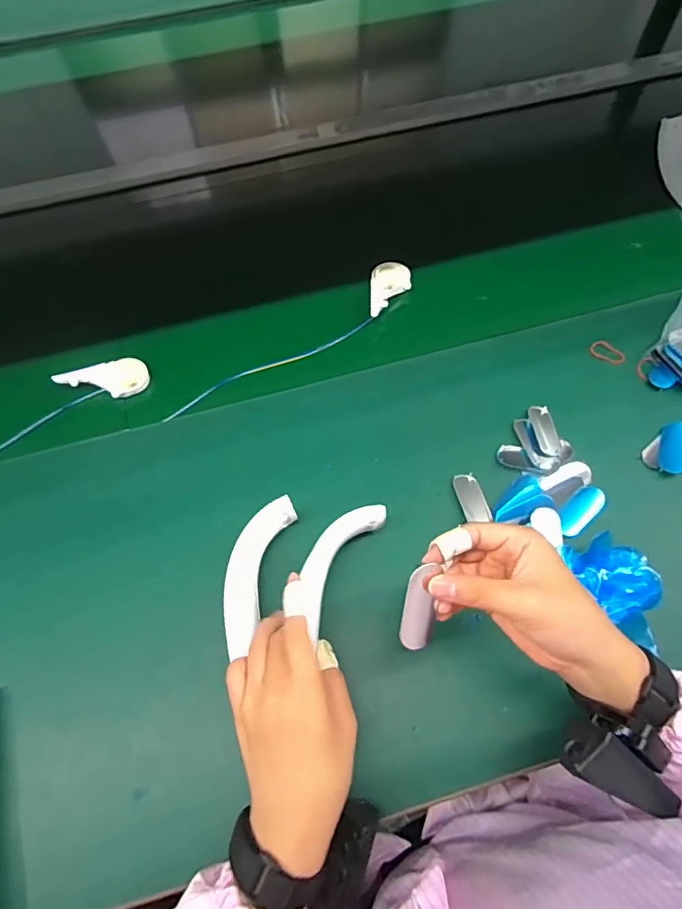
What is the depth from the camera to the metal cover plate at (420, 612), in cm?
33.0
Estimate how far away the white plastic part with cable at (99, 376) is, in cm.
55.4
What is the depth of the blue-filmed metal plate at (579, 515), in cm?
46.7
